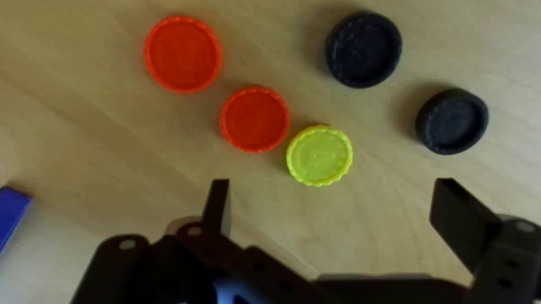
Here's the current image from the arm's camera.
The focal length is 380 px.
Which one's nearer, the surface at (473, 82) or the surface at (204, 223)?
the surface at (204, 223)
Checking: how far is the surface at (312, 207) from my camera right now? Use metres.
0.204m
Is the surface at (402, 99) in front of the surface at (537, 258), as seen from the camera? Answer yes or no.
no
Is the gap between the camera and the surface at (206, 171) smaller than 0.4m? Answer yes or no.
yes
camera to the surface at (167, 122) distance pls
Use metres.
0.176m
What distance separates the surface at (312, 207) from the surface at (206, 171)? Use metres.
0.060m
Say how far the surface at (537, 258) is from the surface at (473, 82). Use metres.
0.099m
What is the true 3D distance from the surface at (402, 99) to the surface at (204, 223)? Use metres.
0.109m
